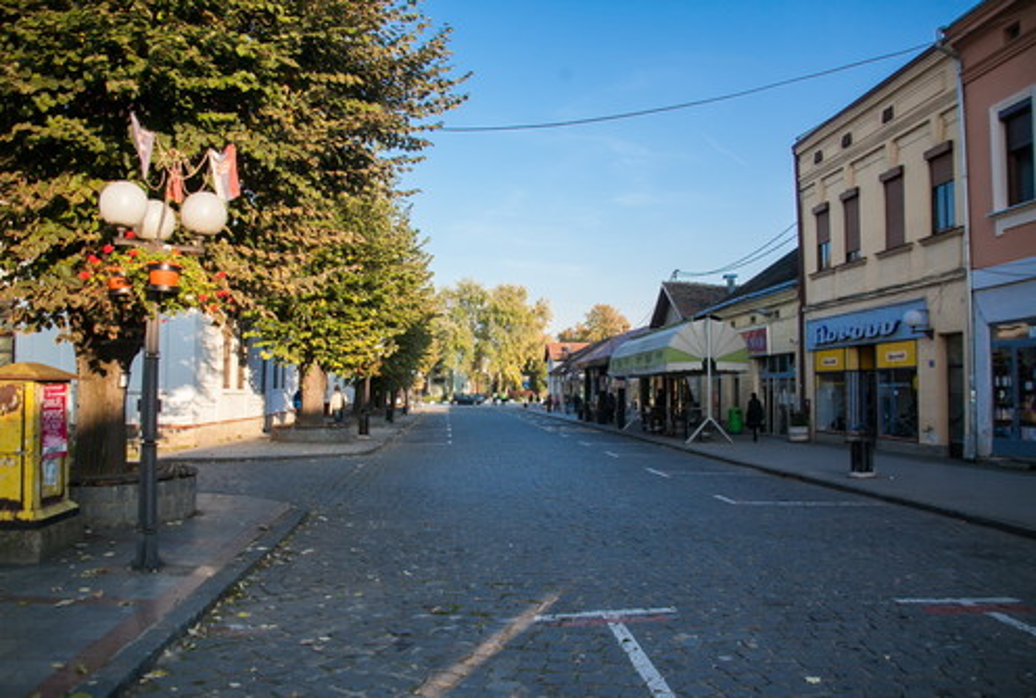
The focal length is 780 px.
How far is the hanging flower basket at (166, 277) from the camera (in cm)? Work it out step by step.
Edge pixels: (148, 277), (180, 277)
True span ≈ 27.5 cm
Apparent span = 180 - 148 = 32 px
Distance from the camera = focal length · true span / apparent span = 780 · 27.5 / 32 = 670.3 cm
